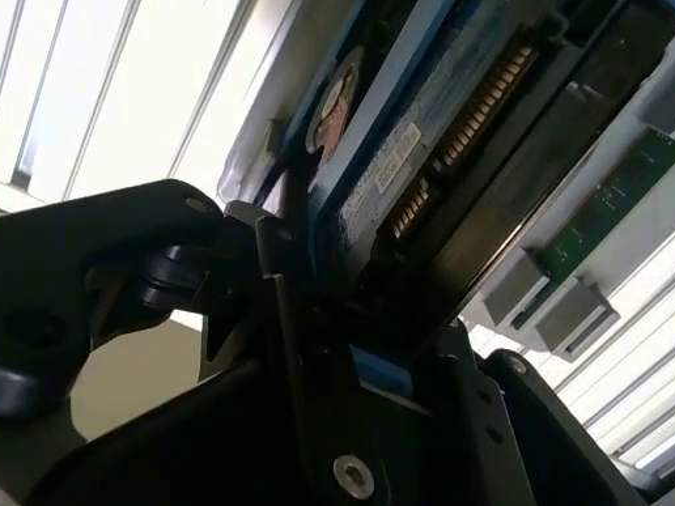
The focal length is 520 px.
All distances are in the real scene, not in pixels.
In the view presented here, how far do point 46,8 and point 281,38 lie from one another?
0.311 ft

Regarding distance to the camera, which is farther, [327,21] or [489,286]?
[489,286]

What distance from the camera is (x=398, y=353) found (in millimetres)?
106

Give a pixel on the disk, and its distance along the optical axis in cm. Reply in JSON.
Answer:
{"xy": [461, 107], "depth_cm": 9.3}

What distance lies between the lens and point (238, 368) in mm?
81

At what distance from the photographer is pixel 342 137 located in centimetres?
13.8

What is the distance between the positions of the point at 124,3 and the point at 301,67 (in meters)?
0.074

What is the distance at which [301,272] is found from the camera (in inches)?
4.09

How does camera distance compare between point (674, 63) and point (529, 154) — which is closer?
point (529, 154)

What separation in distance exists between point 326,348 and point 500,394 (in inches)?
1.46

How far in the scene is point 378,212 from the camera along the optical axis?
0.107 meters

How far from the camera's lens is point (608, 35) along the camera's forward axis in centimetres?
8.0

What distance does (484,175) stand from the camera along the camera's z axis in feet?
0.302

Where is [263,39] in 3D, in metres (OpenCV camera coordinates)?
(-0.031, -0.088, 0.211)

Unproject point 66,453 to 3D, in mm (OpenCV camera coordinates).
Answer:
(-32, 24, 59)

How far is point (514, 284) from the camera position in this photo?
0.255m

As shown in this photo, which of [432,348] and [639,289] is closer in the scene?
[432,348]

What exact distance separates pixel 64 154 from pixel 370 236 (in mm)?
188
